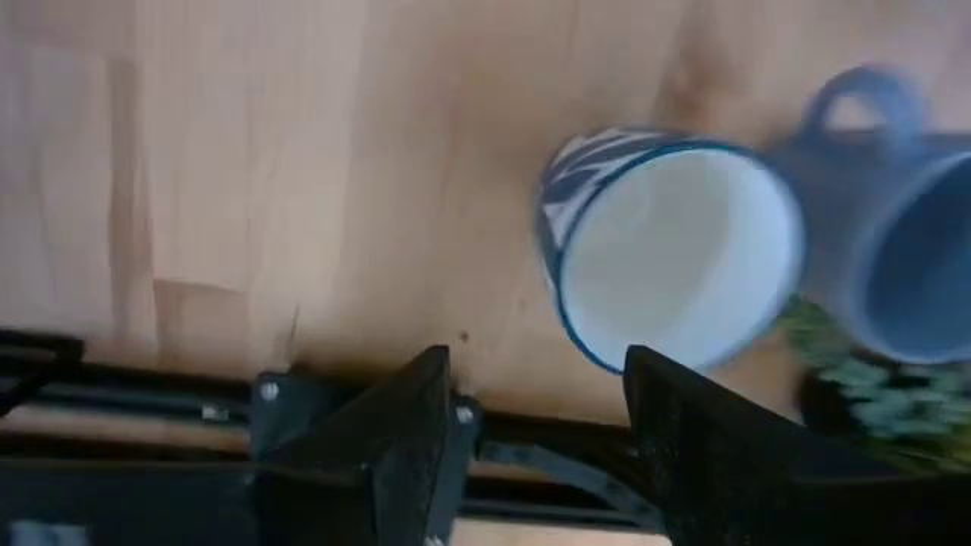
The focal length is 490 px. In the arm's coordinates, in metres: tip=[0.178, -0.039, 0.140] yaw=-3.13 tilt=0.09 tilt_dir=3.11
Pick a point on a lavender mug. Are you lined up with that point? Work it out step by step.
Lavender mug: at (895, 228)
Going straight down, the gripper lands at: (482, 211)
Gap right in the image: about 0.153 m
Gap up in the image: about 0.008 m (measured in the arm's xy plane; from this camera angle, the point appears below the landing spot)
Image right, in the arm's axes = (cos(yaw), sin(yaw)) = (cos(-3.13), sin(-3.13)) = (-1.000, -0.012)
Image up, in the arm's axes = (-sin(yaw), cos(yaw)) = (0.012, -1.000)
Move = gap right * image right + gap up * image up = 0.153 * (-1.000, -0.012) + 0.008 * (0.012, -1.000) = (-0.153, -0.010) m
New position = tip + move = (0.178, -0.039) + (-0.153, -0.010) = (0.025, -0.049) m
Length of the move = sqrt((-0.153)^2 + (-0.010)^2) = 0.153 m
Lined up (within 0.02 m)? 0.153 >= 0.02, so no
